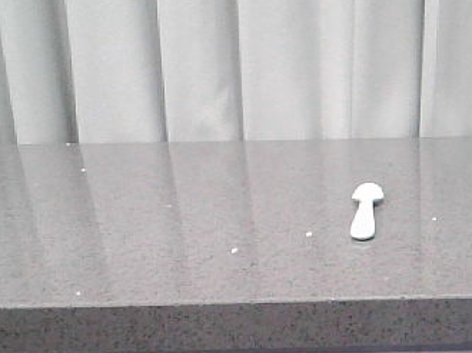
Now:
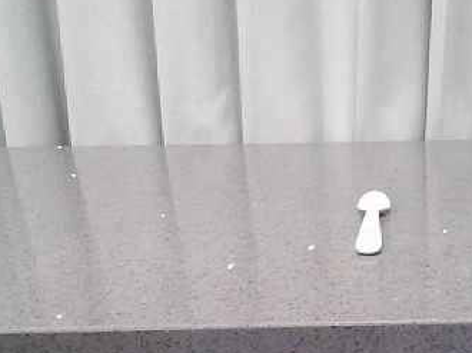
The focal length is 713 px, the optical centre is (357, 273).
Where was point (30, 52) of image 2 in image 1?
[40, 53]
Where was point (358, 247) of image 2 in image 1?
[352, 234]
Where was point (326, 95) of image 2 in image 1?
[324, 94]
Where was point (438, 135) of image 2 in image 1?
[431, 132]
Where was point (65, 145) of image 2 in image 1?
[73, 142]
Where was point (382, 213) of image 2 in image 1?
[376, 203]
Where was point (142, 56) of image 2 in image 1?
[147, 57]
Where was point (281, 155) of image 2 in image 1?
[280, 151]
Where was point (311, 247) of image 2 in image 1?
[308, 234]
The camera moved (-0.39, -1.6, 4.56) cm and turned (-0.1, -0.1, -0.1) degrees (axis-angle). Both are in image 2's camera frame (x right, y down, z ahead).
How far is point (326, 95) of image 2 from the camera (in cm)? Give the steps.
Same point in image 1: (324, 94)
Lens distortion: small
With the camera's turn undone = (324, 94) rotated by (0.1, 0.1, 0.1) degrees = (326, 93)
Parallax in y = 93 - 95 = -2 px, too small to triangulate
Depth by eye ≈ 106.2 cm
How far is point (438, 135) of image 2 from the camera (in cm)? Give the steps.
Same point in image 1: (431, 132)
Lens distortion: small
With the camera's turn undone = (431, 132) rotated by (0.1, 0.1, 0.1) degrees = (433, 131)
Parallax in x = 433 - 438 = -5 px, too small to triangulate
Depth by eye ≈ 106.5 cm
